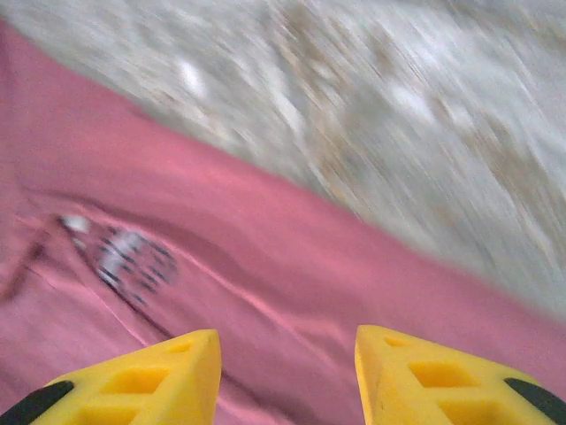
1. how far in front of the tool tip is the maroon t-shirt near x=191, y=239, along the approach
Looks like 13.0 centimetres.
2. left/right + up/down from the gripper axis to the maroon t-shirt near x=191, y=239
To line the gripper up with the maroon t-shirt near x=191, y=239 in its own frame, it should move 6.2 centimetres left and 4.1 centimetres down.
